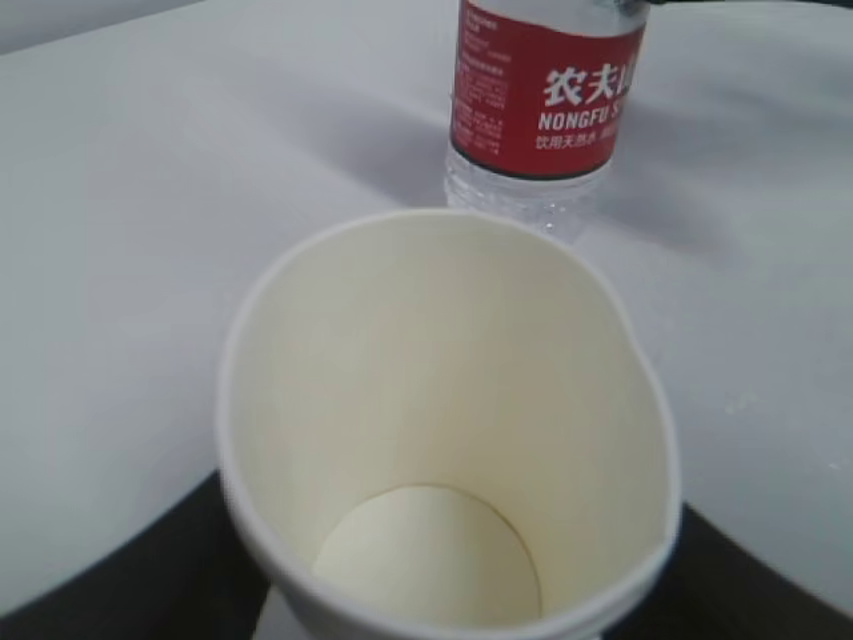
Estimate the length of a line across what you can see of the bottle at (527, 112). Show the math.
True size ≈ 6.0 cm
Opposite edges: (453, 106), (619, 121)
Size in the image = √((619 − 453)² + (121 − 106)²) = 167 px
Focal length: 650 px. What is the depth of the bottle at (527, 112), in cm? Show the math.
Depth = focal length × true size ÷ size in the image = 650 × 6.0 ÷ 167 = 23.4 cm
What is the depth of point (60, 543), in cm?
15.7
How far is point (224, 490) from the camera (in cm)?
9.4
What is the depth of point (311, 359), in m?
0.117
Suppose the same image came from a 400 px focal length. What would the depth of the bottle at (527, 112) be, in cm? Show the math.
Depth = focal length × true size ÷ size in the image = 400 × 6.0 ÷ 167 = 14.4 cm
